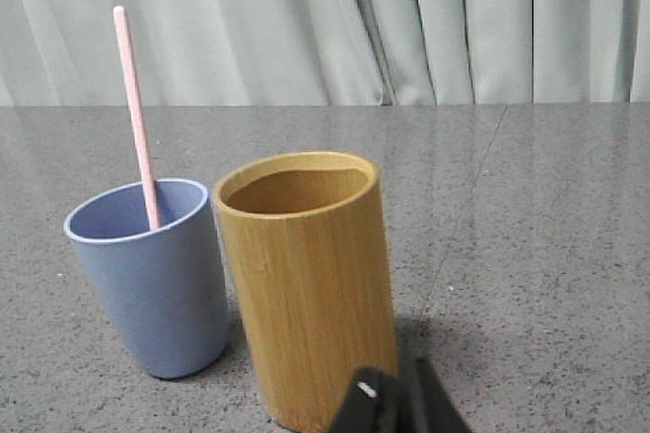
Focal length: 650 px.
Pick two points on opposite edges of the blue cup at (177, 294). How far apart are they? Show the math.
Physical size ≈ 12.1 cm
Opposite edges: (123, 185), (212, 362)
Apparent size = √((212 - 123)² + (362 - 185)²) = 198 px
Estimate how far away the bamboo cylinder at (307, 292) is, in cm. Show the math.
Physical size ≈ 7.6 cm
Opposite edges: (241, 308), (388, 274)
Apparent size = √((388 - 241)² + (308 - 274)²) = 151 px
Distance from the camera = focal length · physical size / apparent size = 650 · 7.6 / 151 = 32.7 cm
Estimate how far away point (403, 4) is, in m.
0.765
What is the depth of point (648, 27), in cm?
70.8
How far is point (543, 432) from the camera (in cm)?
33.4
